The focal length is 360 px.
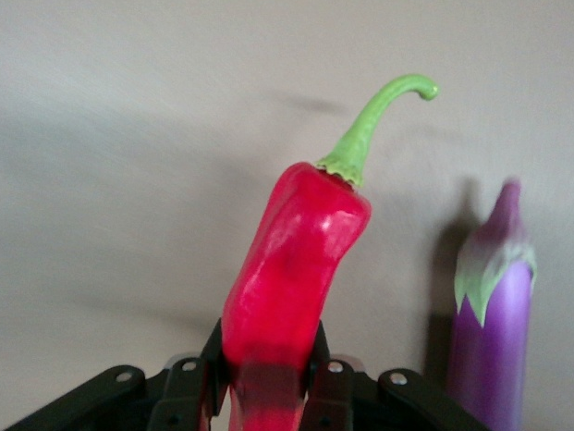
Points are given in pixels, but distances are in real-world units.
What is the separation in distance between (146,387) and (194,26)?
0.547 feet

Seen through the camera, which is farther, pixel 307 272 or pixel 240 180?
pixel 240 180

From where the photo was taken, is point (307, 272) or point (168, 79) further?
point (168, 79)

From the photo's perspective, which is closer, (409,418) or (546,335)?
(409,418)

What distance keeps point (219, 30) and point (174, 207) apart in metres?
0.10

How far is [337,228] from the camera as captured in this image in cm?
10.3

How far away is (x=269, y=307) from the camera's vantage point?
0.11 metres

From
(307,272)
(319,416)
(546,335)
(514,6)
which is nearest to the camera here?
(319,416)

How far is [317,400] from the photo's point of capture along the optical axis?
0.305ft

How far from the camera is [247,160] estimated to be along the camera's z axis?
19.3 centimetres

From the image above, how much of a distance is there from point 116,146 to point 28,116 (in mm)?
48

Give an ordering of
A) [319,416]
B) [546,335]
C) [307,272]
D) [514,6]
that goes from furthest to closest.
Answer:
[546,335]
[514,6]
[307,272]
[319,416]

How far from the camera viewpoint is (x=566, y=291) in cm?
20.2

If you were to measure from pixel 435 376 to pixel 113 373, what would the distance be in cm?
18.0

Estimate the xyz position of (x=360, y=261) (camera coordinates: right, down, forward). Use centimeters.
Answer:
(4.1, 2.6, 20.0)

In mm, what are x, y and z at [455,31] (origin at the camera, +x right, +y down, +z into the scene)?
(87, -95, 183)

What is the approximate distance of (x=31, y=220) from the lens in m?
0.20

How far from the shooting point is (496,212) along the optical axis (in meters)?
0.18

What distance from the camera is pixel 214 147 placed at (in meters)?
0.19

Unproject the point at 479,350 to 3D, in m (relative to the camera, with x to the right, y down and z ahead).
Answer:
(0.096, 0.067, 0.176)

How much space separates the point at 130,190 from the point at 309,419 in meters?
0.16

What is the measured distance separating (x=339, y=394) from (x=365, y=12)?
0.579ft

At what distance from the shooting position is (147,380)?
117mm
